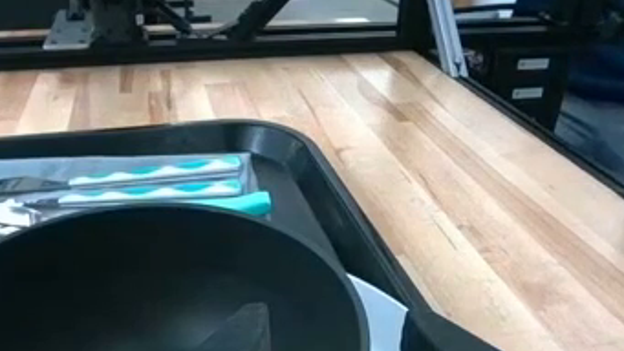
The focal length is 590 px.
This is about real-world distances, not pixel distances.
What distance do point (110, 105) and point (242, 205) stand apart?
26.5 centimetres

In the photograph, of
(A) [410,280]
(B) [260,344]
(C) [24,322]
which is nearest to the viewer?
(B) [260,344]

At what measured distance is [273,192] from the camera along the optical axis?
437 mm

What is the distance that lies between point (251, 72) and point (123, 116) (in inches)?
6.65

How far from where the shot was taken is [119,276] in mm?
253

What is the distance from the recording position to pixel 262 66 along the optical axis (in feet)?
2.247

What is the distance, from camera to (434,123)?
0.560 m

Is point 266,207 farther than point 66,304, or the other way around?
point 266,207

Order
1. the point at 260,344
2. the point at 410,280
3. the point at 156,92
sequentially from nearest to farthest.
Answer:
the point at 260,344 < the point at 410,280 < the point at 156,92

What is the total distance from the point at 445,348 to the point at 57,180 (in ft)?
1.234

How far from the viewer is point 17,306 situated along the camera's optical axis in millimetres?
224

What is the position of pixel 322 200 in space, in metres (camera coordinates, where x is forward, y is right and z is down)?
(0.419, 0.007, 0.018)

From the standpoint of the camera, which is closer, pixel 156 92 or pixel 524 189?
pixel 524 189

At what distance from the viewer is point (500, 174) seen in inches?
18.60

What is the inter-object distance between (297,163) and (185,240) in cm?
22.6

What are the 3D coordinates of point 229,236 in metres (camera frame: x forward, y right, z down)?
(0.252, -0.035, 0.026)

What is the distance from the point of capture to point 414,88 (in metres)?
0.638

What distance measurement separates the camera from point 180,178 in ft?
1.294

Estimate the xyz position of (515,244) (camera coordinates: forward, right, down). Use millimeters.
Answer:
(385, 130, 45)

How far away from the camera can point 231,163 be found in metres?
0.411

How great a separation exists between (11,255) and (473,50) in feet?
2.170

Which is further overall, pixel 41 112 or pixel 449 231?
pixel 41 112

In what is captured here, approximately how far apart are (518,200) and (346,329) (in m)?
0.276
